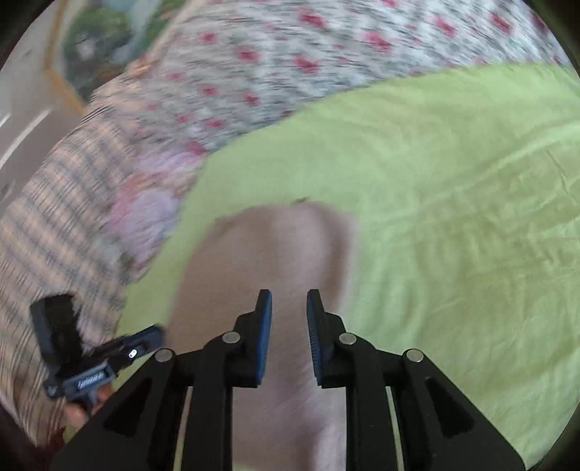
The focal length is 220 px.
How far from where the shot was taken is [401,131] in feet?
0.817

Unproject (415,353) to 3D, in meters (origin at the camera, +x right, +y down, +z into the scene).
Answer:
(0.047, 0.041, 0.065)

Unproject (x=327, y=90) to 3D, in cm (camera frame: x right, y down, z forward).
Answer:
(7.4, -28.4, 34.4)

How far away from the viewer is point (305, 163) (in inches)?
12.96

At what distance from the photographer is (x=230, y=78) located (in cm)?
36.6

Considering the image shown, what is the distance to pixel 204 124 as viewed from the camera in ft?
1.612

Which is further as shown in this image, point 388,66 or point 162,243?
point 162,243

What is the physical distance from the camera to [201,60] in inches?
13.00

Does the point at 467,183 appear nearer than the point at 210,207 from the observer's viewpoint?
Yes

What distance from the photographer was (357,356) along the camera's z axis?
6.8cm

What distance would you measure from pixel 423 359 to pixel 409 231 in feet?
0.530

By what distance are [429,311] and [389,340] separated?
40mm

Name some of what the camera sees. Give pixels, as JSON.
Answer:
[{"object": "checked blanket", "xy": [53, 224]}]

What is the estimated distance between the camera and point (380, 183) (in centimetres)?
24.3

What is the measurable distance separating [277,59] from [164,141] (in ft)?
1.451

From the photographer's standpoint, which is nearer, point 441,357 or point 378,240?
point 441,357

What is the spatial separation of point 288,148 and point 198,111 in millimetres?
288

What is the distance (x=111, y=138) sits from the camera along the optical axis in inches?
18.36
